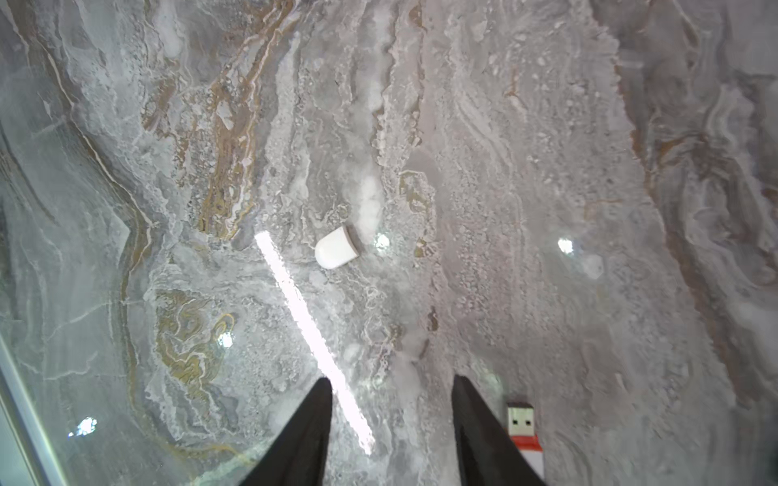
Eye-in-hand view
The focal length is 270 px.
1. How far is it, along the gripper's heading, from the fingertips to the usb drive near 522,425? Tell me briefly.
1.7 centimeters in the pointing direction.
2. Is the usb drive near 522,425 right of the gripper or left of it? Tell me briefly.
right
